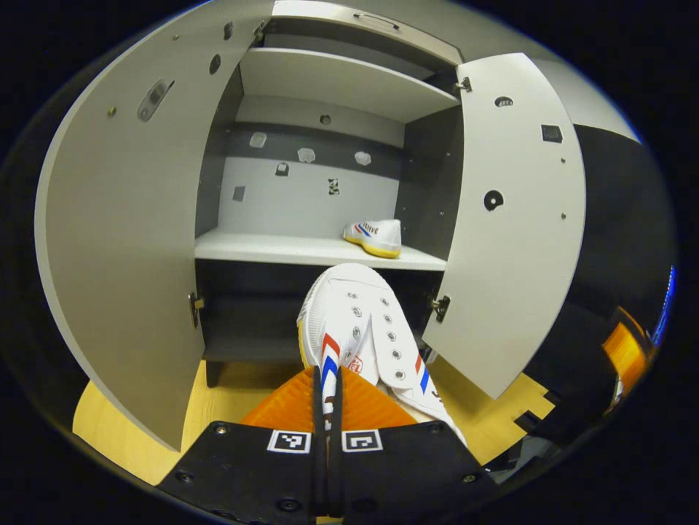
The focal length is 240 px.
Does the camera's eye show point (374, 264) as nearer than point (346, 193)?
Yes

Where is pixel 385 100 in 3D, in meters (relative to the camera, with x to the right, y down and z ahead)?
(0.104, -0.460, 0.448)

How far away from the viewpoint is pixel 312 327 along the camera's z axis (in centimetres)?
15.3

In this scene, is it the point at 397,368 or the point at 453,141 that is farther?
the point at 453,141

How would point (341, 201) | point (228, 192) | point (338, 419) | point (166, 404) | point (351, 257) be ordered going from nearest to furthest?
point (338, 419), point (166, 404), point (351, 257), point (228, 192), point (341, 201)

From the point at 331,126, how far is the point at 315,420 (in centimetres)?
65.9

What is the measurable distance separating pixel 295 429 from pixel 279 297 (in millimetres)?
533

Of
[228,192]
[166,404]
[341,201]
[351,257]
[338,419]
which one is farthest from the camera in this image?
[341,201]

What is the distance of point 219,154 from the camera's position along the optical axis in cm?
38.6

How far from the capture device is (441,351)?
16.58 inches

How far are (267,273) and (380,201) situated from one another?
387mm

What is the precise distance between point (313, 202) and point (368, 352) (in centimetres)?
50.6

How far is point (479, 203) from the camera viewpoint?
362 mm

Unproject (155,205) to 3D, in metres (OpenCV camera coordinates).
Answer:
(-0.166, -0.057, 0.143)

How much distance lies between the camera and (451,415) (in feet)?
1.187

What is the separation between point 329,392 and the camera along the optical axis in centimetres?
10.3

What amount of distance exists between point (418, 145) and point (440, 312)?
478mm

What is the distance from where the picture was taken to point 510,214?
300 mm

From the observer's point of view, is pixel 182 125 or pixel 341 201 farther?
pixel 341 201

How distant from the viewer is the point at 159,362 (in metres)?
0.147

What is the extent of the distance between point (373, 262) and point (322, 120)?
1.485 ft

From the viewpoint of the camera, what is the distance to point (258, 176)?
511 mm

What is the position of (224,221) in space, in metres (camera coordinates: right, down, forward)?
(-0.312, -0.120, 0.517)
